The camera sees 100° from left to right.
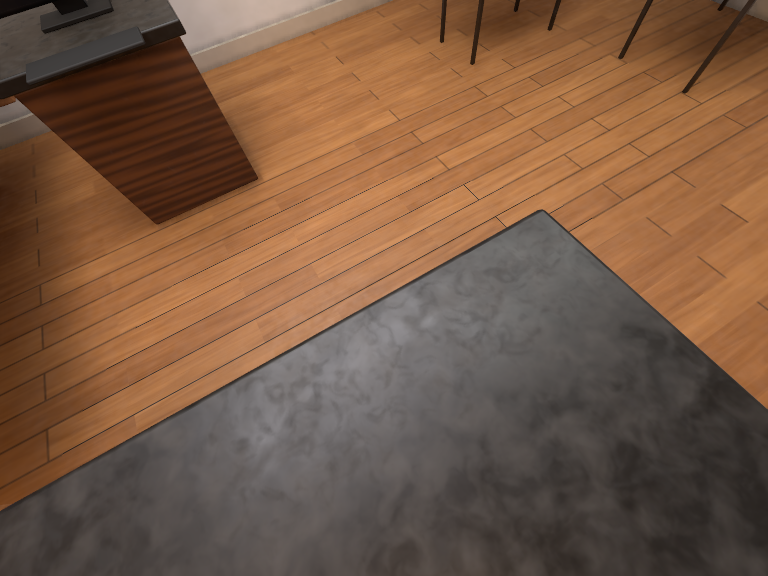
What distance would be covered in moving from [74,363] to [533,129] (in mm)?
2583

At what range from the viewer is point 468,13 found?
2.524 meters

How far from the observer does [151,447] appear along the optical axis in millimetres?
432

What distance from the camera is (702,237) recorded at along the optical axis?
4.759 ft

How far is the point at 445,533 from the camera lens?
0.364m

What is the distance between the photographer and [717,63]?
1.999 meters

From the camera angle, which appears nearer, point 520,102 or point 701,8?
point 520,102

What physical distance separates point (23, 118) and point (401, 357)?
3181 millimetres

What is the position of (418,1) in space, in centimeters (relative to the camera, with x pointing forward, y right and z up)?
(268.0, 28.6, 237.5)

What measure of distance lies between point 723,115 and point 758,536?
240.4cm

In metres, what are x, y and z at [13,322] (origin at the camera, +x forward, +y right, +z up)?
(1.544, -1.770, -0.165)

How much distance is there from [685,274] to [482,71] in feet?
5.621

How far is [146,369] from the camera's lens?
137.8 cm

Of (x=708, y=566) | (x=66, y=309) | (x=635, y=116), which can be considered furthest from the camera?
(x=635, y=116)

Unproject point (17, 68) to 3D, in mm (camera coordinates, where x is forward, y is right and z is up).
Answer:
(1101, -1248, 747)

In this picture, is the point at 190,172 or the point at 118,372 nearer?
the point at 118,372

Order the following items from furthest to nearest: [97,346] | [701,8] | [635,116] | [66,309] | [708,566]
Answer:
[701,8], [635,116], [66,309], [97,346], [708,566]

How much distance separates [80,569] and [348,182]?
5.539 ft

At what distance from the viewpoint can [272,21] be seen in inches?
96.58

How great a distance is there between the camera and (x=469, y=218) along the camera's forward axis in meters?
1.606

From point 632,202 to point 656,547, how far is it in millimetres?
1680

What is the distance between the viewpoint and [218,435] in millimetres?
432

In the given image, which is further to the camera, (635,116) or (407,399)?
(635,116)
